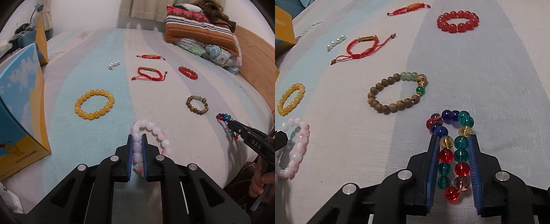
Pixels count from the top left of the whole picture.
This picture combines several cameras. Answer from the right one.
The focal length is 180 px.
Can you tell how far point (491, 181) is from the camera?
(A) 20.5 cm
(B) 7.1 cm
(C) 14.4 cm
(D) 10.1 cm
B
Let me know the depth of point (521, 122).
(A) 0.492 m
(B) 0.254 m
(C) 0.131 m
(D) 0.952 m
C
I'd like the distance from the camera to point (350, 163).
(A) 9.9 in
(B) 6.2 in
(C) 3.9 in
B
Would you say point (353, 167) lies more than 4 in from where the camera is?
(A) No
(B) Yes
B
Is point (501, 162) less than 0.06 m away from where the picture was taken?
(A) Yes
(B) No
B
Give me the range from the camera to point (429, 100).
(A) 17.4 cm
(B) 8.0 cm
A
